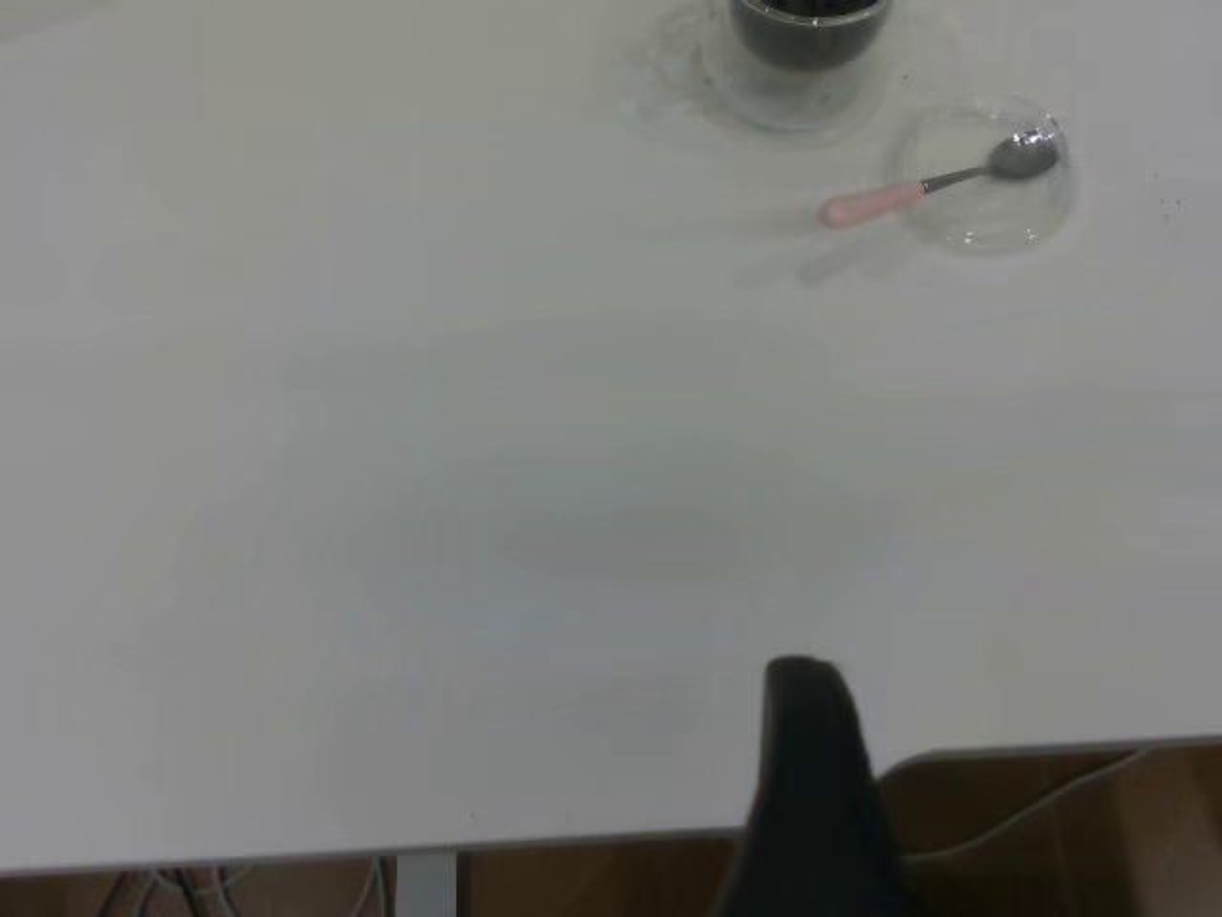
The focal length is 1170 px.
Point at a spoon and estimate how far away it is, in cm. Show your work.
Location: (1028, 153)
Opposite edges: (822, 213), (1057, 146)
Size in pixels = √((1057 − 822)² + (213 − 146)²) = 244 px
Physical size ≈ 12.0 cm
Distance = focal length × physical size / size in pixels = 1170 × 12.0 / 244 = 57.5 cm
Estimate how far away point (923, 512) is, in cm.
50.4
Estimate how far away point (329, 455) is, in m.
0.521
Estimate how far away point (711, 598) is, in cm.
49.0
